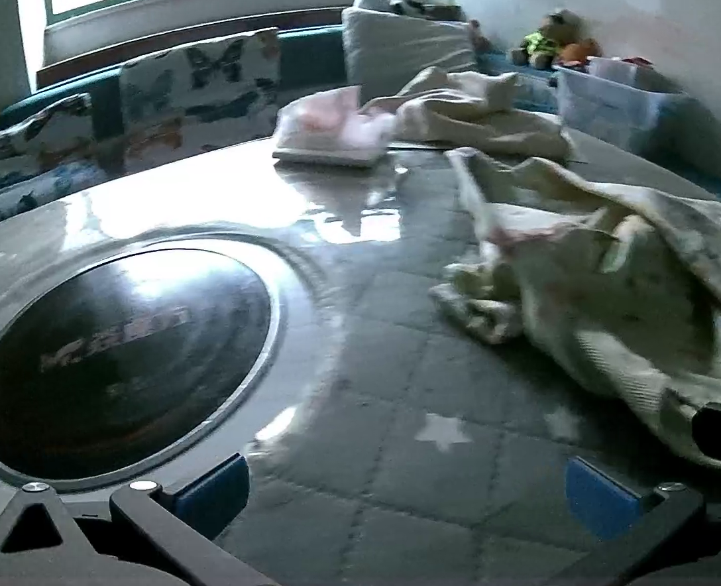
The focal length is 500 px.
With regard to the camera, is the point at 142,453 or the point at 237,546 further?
the point at 142,453

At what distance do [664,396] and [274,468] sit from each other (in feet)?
0.61

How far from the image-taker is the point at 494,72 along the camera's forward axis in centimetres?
194.9

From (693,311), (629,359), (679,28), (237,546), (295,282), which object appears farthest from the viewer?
(679,28)

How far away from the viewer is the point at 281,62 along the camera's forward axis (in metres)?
1.79

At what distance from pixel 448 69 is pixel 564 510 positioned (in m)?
2.03

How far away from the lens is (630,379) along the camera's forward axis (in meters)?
0.21

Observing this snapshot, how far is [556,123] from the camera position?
546 mm

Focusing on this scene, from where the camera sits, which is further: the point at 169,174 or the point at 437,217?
the point at 169,174

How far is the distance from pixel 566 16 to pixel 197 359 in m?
2.10

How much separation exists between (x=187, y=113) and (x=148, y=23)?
0.94m

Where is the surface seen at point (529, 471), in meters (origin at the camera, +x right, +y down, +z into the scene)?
(0.076, 0.080, 0.204)

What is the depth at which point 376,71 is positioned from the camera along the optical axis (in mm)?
1863

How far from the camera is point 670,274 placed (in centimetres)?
26.2

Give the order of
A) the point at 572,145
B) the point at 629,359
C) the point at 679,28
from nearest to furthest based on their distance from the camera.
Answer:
the point at 629,359, the point at 572,145, the point at 679,28

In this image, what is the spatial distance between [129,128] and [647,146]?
5.885 feet

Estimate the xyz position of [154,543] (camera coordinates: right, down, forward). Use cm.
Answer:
(-3.6, 4.1, 7.0)

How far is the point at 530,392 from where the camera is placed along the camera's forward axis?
0.799 ft

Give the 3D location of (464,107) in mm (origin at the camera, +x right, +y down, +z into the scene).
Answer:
(122, -228, 564)

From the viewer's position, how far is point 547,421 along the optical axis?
226 millimetres

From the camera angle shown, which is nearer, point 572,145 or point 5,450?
point 5,450

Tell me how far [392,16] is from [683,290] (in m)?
1.97

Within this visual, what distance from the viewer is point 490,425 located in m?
0.23
